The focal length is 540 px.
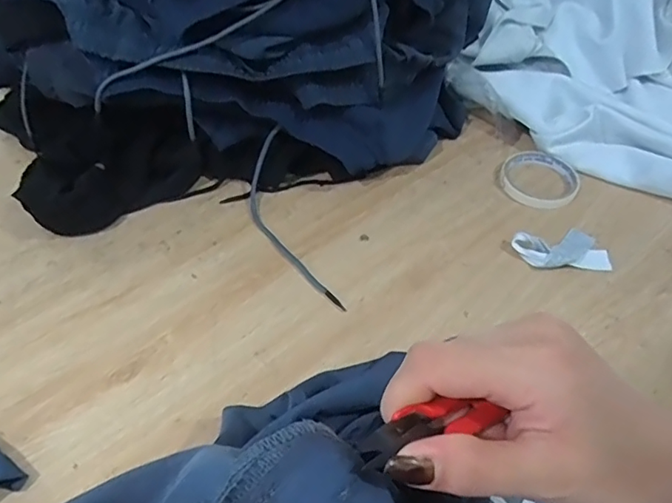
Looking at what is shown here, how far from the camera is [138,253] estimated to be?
550 millimetres

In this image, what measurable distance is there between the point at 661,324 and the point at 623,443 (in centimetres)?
38.2

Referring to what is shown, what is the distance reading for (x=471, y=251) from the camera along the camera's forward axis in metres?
0.565

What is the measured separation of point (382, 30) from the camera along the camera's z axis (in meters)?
0.541

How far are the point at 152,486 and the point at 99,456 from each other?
0.226 meters

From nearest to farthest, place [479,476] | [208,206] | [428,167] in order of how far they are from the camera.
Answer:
1. [479,476]
2. [208,206]
3. [428,167]

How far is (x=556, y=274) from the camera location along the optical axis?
54.2cm

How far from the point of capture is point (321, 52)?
1.755 feet

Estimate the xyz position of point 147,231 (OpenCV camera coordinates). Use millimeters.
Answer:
(-200, -22, 570)

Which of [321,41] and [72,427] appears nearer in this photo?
[72,427]

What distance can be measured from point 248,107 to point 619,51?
1.785 ft

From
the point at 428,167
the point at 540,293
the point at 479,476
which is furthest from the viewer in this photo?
the point at 428,167

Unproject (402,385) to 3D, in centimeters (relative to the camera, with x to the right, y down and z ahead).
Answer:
(2.4, 4.9, 19.6)

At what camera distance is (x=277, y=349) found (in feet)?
1.579

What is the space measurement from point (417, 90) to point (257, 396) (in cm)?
39.1

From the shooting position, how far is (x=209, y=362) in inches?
18.48

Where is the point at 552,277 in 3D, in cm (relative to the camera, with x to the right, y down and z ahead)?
(21.8, 2.6, 54.1)

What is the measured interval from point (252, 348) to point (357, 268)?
0.135 meters

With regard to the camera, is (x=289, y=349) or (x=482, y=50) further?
(x=482, y=50)

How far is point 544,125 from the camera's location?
0.655m

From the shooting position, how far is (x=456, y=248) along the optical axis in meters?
0.569

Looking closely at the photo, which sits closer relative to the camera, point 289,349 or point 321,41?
point 289,349

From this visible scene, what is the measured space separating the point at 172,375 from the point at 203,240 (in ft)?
0.509
